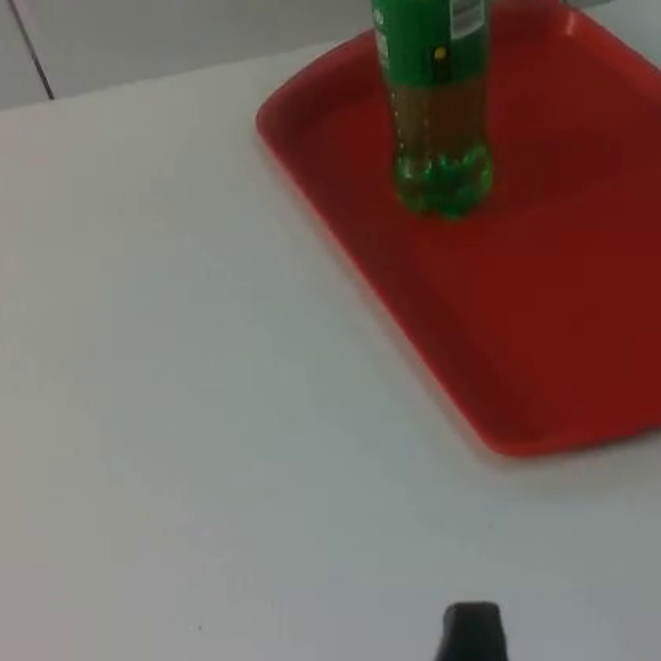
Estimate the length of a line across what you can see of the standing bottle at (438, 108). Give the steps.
Real span ≈ 5.4 cm
Edges: (389, 109), (487, 108)
Apparent span = √((487 − 389)² + (109 − 108)²) = 98 px
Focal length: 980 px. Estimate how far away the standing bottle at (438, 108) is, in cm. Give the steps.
Depth = focal length × real span / apparent span = 980 × 5.4 / 98 = 54.0 cm
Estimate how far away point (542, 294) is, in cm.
54.7
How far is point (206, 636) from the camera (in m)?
0.431
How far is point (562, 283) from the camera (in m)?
0.551
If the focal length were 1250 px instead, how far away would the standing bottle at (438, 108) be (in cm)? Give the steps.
Depth = focal length × real span / apparent span = 1250 × 5.4 / 98 = 68.9 cm
